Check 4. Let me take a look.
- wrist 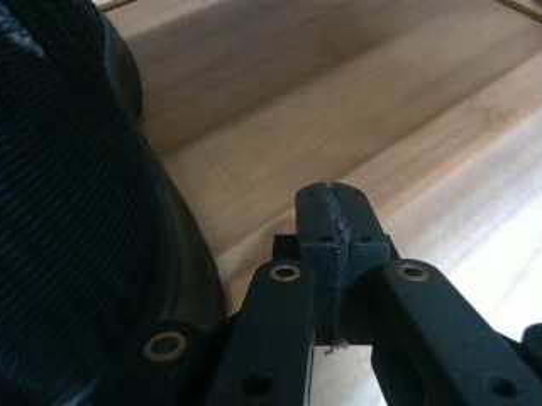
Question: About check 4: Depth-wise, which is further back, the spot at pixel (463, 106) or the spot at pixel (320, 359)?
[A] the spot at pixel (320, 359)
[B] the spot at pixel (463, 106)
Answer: [B] the spot at pixel (463, 106)

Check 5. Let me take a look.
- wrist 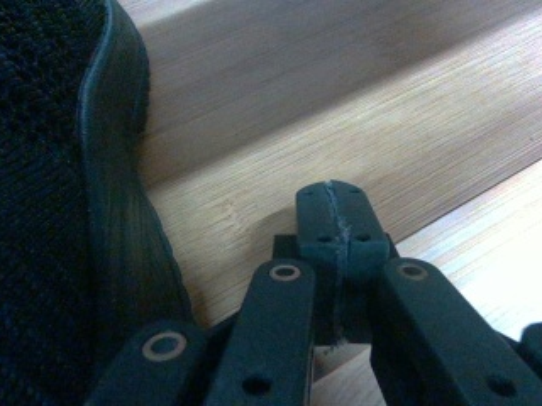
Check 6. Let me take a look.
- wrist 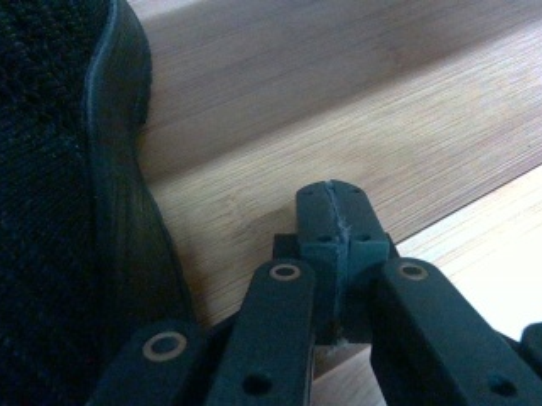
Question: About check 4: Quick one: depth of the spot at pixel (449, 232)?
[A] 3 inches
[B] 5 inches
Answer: [B] 5 inches

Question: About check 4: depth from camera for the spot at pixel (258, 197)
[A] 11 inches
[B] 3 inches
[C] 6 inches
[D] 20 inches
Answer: [C] 6 inches

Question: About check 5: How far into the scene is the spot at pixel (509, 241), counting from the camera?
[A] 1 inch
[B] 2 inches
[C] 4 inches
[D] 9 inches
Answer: [C] 4 inches

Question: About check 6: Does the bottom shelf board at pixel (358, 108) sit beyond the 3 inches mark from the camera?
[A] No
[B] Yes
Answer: [B] Yes

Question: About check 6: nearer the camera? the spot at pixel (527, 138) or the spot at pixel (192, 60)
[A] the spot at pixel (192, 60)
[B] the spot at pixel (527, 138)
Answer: [B] the spot at pixel (527, 138)

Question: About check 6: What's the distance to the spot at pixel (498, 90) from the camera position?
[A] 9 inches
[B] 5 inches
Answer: [B] 5 inches

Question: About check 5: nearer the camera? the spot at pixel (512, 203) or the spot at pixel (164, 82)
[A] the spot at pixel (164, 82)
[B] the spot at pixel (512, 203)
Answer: [B] the spot at pixel (512, 203)

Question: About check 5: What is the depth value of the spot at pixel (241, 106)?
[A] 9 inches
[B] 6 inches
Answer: [B] 6 inches

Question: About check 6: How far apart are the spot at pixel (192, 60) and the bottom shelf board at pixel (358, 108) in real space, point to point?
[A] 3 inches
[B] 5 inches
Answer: [A] 3 inches

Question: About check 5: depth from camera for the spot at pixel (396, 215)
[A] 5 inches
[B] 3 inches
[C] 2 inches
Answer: [A] 5 inches

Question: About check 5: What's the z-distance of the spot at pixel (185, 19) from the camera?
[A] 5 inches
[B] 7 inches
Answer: [B] 7 inches

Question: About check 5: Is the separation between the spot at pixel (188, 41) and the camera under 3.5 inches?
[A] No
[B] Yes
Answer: [A] No

